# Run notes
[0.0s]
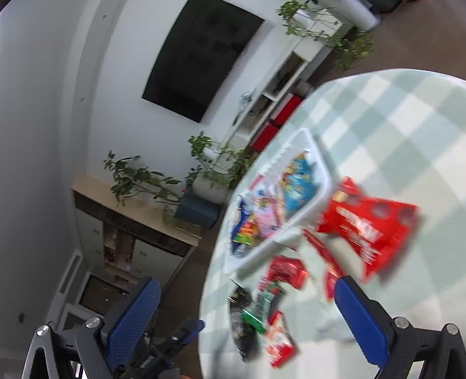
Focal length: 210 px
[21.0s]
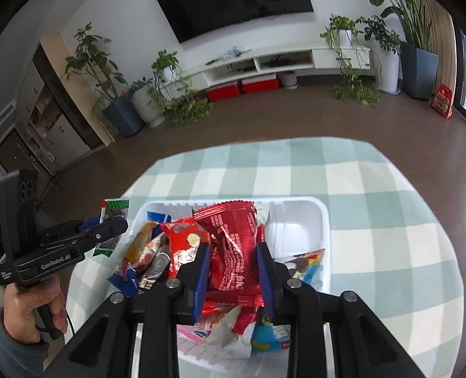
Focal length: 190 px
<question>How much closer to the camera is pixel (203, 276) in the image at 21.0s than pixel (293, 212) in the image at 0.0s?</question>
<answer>0.7 feet</answer>
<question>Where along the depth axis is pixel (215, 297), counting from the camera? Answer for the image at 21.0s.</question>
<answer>~0.3 feet</answer>
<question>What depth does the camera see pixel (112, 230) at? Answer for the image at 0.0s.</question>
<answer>~11.2 feet</answer>
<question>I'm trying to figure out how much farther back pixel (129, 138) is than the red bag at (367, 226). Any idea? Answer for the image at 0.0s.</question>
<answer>~7.7 feet</answer>
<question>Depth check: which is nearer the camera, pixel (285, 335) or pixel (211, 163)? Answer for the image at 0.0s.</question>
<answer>Pixel (285, 335)</answer>
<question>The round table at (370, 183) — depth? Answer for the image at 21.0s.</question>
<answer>~0.7 feet</answer>
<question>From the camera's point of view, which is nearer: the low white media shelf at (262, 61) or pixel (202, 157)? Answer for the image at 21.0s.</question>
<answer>Pixel (202, 157)</answer>
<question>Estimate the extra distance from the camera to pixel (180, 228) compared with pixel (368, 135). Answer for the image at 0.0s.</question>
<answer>~9.6 feet</answer>
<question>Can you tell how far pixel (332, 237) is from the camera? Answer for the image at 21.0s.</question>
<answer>~0.6 feet</answer>
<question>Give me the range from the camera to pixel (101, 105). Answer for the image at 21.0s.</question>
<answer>~6.3 feet</answer>
